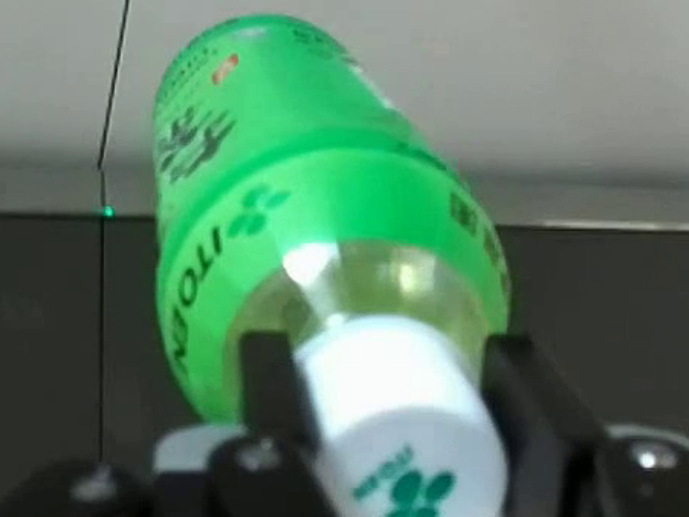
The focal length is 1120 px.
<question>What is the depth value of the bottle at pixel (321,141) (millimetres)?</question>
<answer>roughly 198 millimetres</answer>
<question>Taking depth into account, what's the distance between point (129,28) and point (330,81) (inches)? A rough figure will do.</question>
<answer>roughly 13 inches</answer>
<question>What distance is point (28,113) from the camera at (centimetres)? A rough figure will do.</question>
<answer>roughly 56 centimetres</answer>
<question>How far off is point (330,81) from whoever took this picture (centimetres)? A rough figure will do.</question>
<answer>roughly 23 centimetres</answer>
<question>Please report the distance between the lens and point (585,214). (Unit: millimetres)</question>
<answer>roughly 631 millimetres</answer>
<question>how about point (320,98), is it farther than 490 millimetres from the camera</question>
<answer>no</answer>
